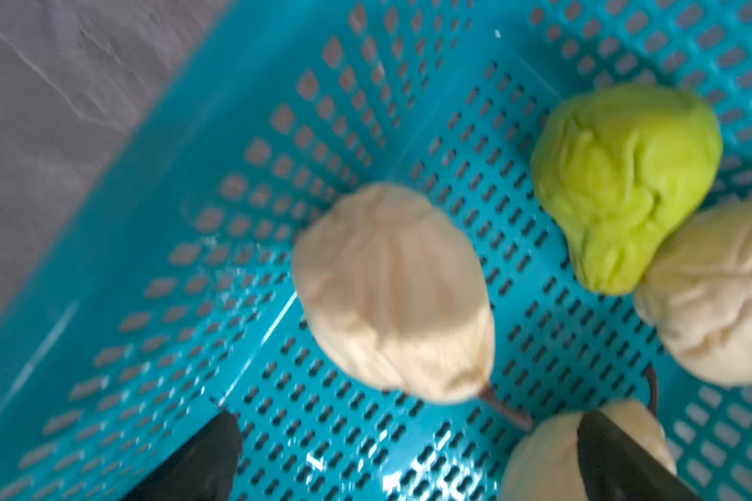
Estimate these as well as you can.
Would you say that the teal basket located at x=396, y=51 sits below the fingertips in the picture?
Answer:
No.
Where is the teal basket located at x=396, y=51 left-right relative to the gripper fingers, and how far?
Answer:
0.5 cm left.
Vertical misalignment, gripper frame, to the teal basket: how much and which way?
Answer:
8.6 cm up.
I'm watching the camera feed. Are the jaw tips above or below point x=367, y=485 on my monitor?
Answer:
Above.
